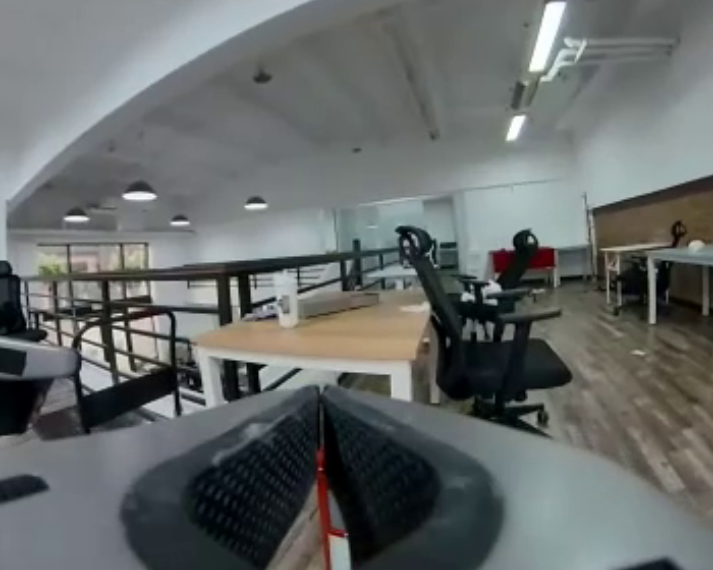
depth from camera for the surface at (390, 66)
Approx. 3.46 metres
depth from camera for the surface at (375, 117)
Approx. 4.98 metres
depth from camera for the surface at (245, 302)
Approx. 1.57 metres
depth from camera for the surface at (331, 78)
Approx. 3.64 metres
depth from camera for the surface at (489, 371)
Approx. 1.33 metres
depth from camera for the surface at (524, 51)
Approx. 3.07 metres
